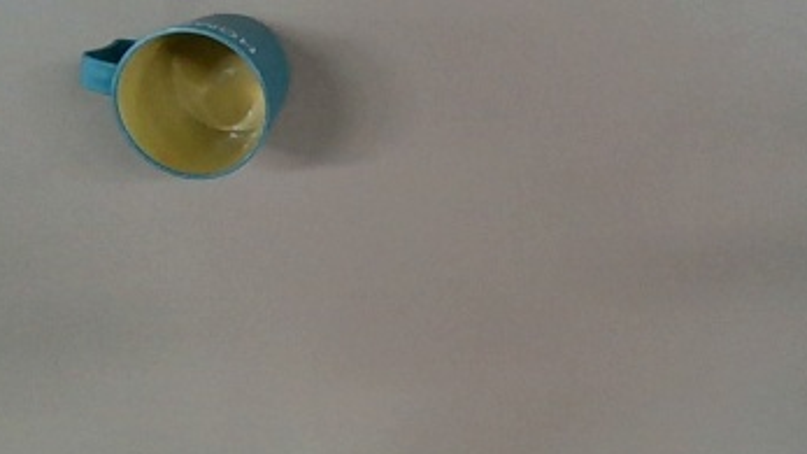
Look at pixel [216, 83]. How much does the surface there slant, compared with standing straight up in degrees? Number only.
89
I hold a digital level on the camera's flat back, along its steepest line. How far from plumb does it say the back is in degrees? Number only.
70
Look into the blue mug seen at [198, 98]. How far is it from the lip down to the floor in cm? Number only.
9.1
